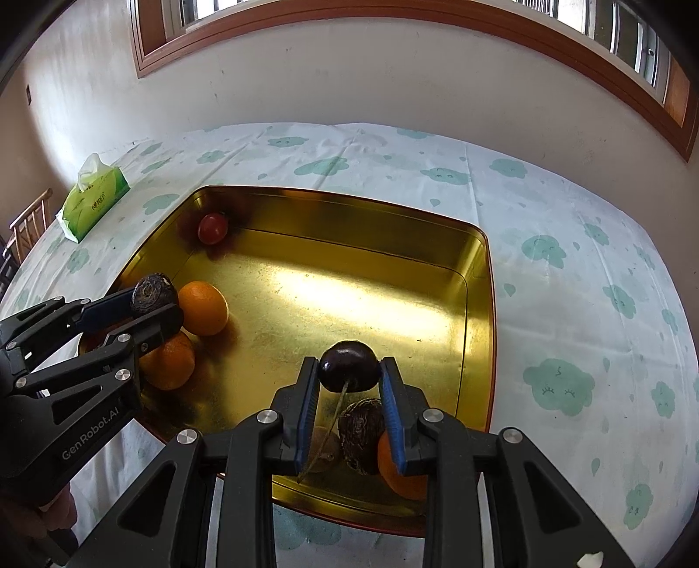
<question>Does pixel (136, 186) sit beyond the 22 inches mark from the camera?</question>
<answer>No.</answer>
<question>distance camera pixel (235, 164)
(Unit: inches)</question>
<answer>12.7 inches.</answer>
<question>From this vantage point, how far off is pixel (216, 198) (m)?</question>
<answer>0.205 metres.</answer>
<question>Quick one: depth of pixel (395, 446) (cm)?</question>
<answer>7.4 centimetres.</answer>
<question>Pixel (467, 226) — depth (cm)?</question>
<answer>16.1 centimetres.</answer>
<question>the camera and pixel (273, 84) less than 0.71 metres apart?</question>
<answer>Yes.</answer>
